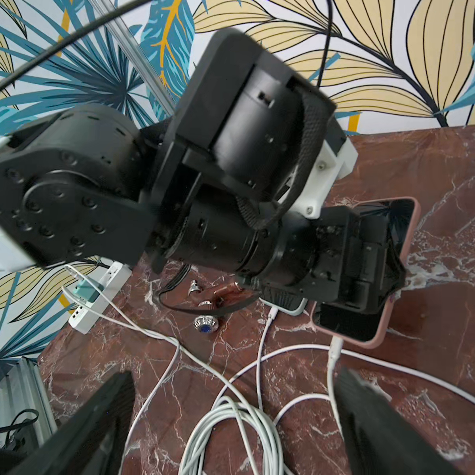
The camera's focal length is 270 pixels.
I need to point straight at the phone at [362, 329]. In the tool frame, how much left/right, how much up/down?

right 0.11 meters, down 0.09 meters

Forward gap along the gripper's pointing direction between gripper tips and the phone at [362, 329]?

about 0.11 meters

